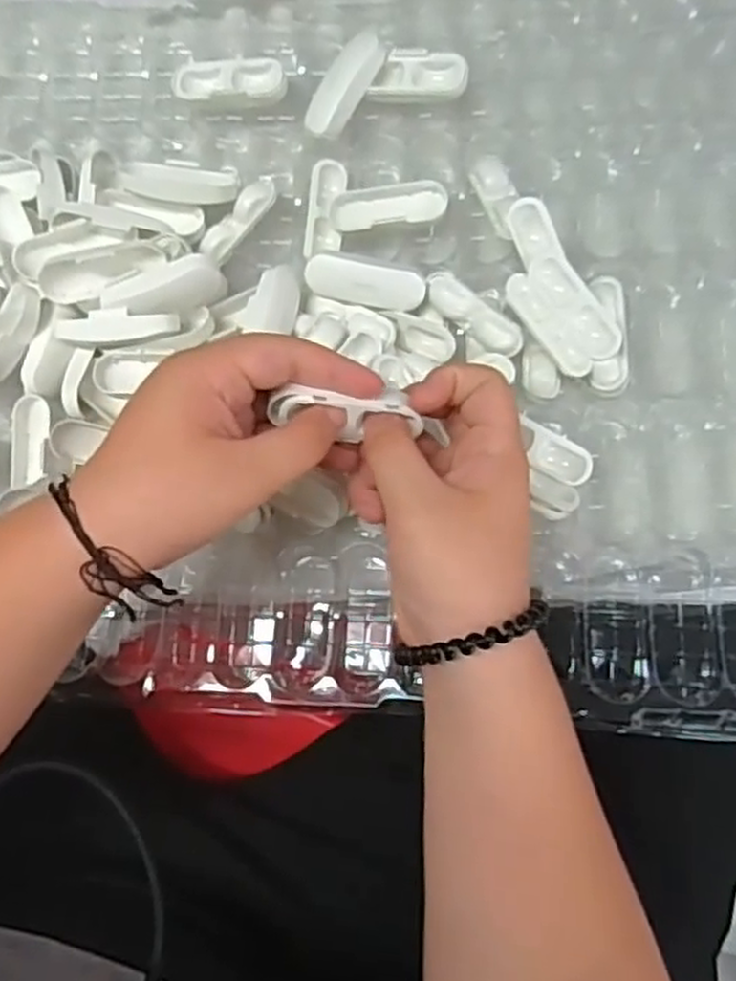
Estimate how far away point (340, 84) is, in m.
0.429
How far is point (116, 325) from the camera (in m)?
0.396
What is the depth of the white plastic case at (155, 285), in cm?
40.4
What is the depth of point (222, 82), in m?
0.440
